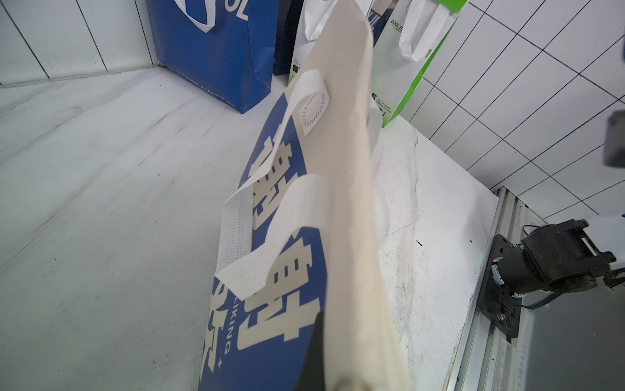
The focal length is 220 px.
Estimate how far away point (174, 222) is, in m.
0.279
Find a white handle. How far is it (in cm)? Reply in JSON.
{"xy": [211, 18], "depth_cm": 33.0}
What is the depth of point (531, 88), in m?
0.491
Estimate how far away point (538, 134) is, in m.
0.519
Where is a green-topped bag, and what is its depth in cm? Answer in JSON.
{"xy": [415, 31], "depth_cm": 44.0}
